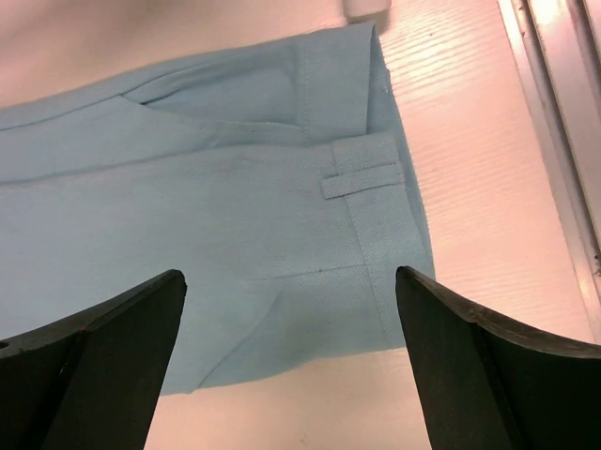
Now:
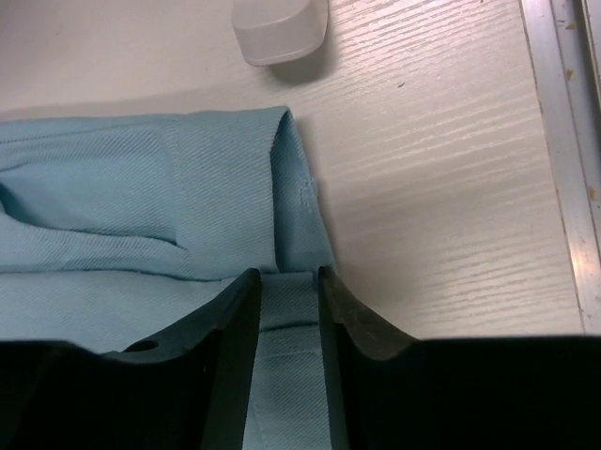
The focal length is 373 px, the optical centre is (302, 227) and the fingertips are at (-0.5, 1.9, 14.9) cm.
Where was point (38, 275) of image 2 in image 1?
[197, 152]
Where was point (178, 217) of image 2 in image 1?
[300, 102]
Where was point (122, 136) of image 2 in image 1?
[263, 53]
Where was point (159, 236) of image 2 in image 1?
[282, 121]
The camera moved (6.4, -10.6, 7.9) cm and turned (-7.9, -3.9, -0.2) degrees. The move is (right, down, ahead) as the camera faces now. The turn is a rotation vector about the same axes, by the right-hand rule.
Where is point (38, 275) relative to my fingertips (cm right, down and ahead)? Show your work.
Same point in image 1: (197, 152)
Lens distortion: small
Without the rotation = (197, 152) rotated by (7.9, 3.9, 0.2) degrees = (221, 98)
Parallax in x = 221 - 38 = 183 px
Pixels from centre = 221 - 302 = -81 px
Depth = (focal length * move right - pixels from centre * move ahead) / parallax = (373 * 6.4 - (-81) * 7.9) / 183 = (2387.2 - (-639.9)) / 183 = 3027.1 / 183 = 16.5 cm
Right of the camera ~ -11.9 cm
Down from the camera ~ 2.1 cm
Offset = (right, down, depth) - fingertips = (-11.9, 2.1, 16.5) - (-0.5, 1.9, 14.9) = (-11.4, 0.2, 1.6) cm
Would closing now pinch that exact spot? no
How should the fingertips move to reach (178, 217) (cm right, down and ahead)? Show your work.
Same point in image 1: (300, 102)
Lens distortion: small
Without the rotation = (300, 102) rotated by (7.9, 3.9, 0.2) degrees = (327, 41)
Parallax in y = 41 - 217 = -176 px
Pixels from centre = 41 - 227 = -186 px
Depth = (focal length * move down - pixels from centre * move ahead) / parallax = (373 * (-10.6) - (-186) * 7.9) / (-176) = (-3953.8 - (-1469.4)) / (-176) = -2484.4 / (-176) = 14.1 cm
Right of the camera = (x - centre x) * depth / focal length = (178 - 302) * 14.1 / 373 = -4.7 cm
Down from the camera = (y - centre y) * depth / focal length = (217 - 227) * 14.1 / 373 = -0.4 cm
Offset = (right, down, depth) - fingertips = (-4.7, -0.4, 14.1) - (-0.5, 1.9, 14.9) = (-4.2, -2.3, -0.8) cm
Would closing now pinch that exact spot? no
